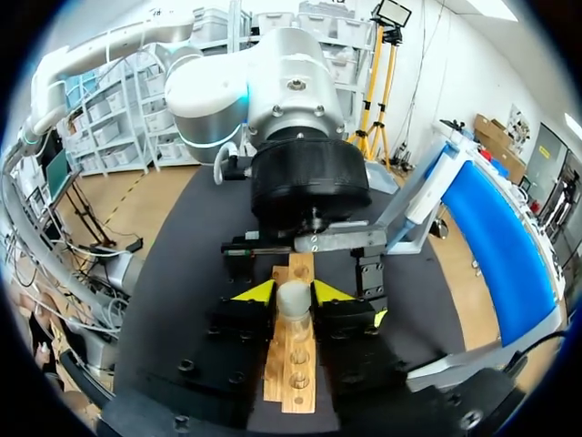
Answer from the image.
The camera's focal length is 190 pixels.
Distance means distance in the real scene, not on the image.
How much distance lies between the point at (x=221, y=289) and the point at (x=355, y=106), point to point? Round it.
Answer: 217 centimetres
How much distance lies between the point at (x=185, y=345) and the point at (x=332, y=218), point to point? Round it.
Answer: 32 centimetres
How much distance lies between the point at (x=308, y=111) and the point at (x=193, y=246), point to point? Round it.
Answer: 36 centimetres
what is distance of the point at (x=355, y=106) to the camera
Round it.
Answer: 184 centimetres
